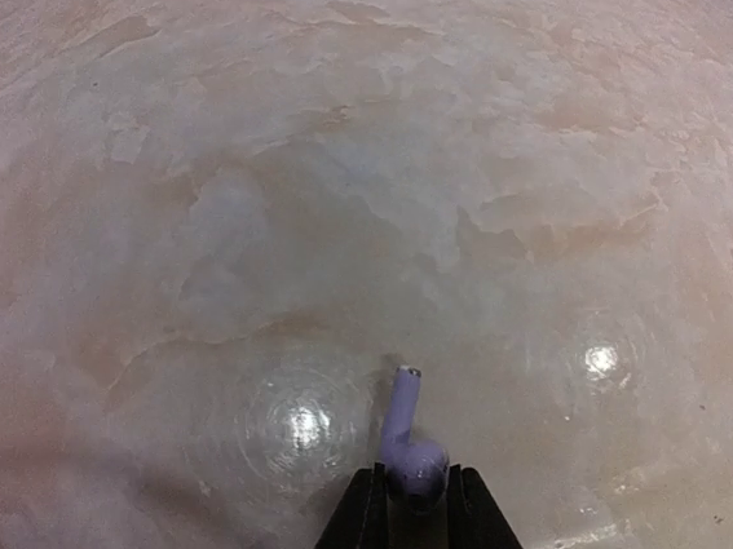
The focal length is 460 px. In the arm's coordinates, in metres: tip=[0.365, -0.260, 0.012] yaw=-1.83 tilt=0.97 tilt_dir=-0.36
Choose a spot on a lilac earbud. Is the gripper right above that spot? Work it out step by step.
Lilac earbud: at (410, 446)
Going straight down, the gripper lands at: (416, 486)
Gap right in the image ~ -0.001 m
Gap up in the image ~ 0.009 m
Image right, in the arm's axes = (cos(yaw), sin(yaw)) = (cos(-1.83), sin(-1.83)) = (-0.256, -0.967)
Image up, in the arm's axes = (-sin(yaw), cos(yaw)) = (0.967, -0.256)
Move = gap right * image right + gap up * image up = -0.001 * (-0.256, -0.967) + 0.009 * (0.967, -0.256) = (0.009, -0.001) m
Target = tip + move = (0.365, -0.260) + (0.009, -0.001) = (0.374, -0.261) m
Length of the move = sqrt(0.009**2 + (-0.001)**2) = 0.009 m
Lined up (within 0.02 m)? 0.009 < 0.02, so yes
